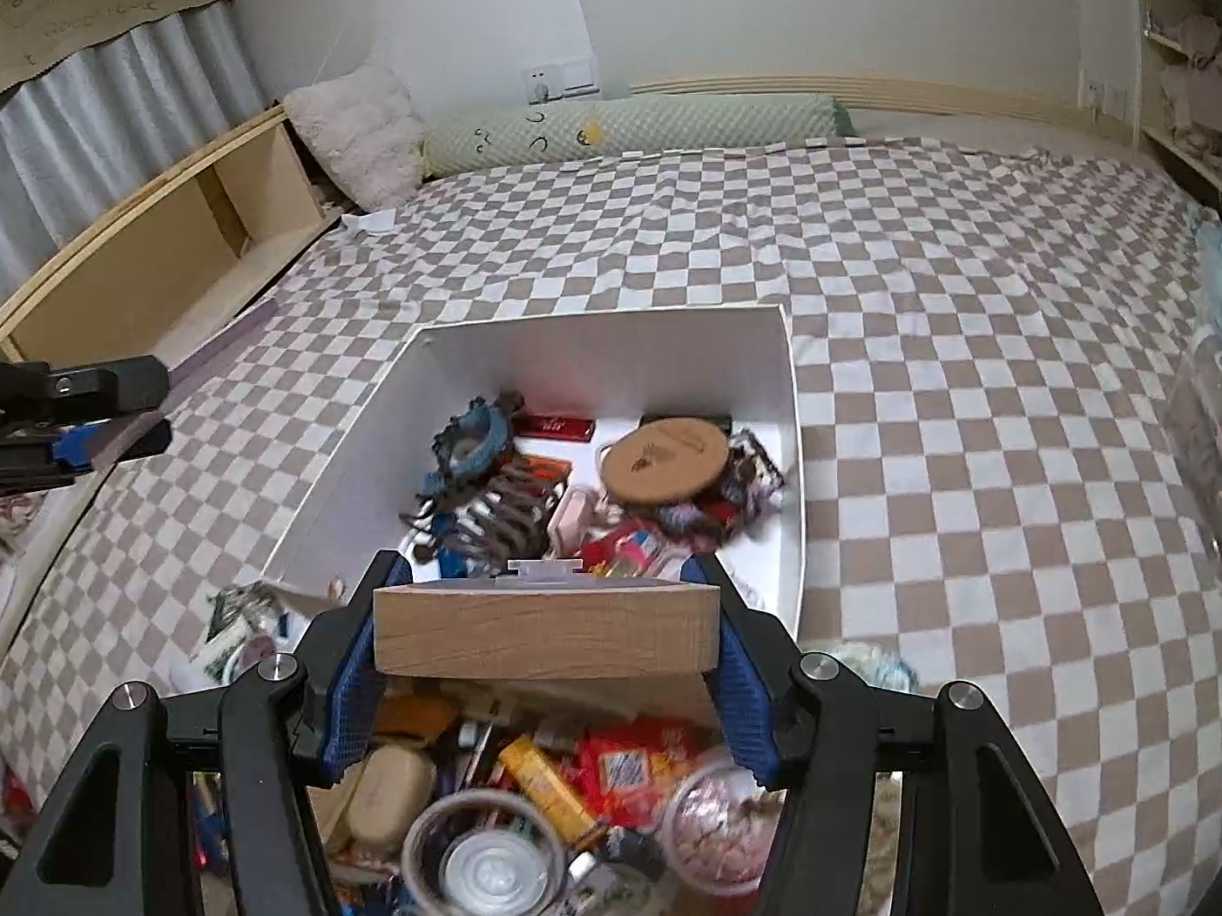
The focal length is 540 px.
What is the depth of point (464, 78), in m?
1.059
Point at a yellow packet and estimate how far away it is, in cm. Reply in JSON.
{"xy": [549, 785], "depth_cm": 25.3}
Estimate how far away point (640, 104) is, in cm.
94.5
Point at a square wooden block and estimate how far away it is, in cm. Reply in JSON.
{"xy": [544, 632], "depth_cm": 9.2}
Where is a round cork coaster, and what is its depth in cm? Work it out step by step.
Pixel: (664, 467)
Edges: (598, 471), (730, 453)
Apparent size = √((730 - 598)² + (471 - 453)²) = 133 px
Actual size ≈ 10.0 cm
Depth = focal length × actual size / apparent size = 540 × 10.0 / 133 = 40.6 cm
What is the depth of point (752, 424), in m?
0.428
